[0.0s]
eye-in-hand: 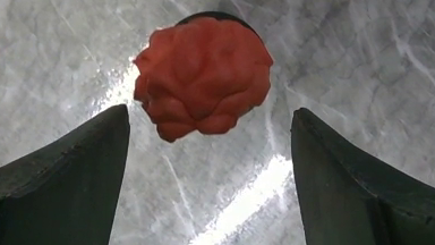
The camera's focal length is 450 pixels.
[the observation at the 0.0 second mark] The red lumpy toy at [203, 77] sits 2.3cm from the gripper's fingertips.
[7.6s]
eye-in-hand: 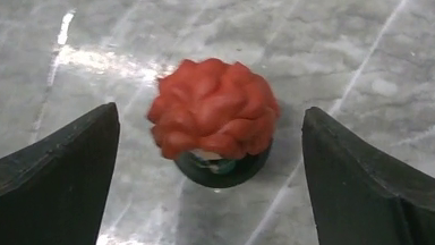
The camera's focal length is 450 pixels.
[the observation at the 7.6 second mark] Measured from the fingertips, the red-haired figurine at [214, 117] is 0.8cm away.
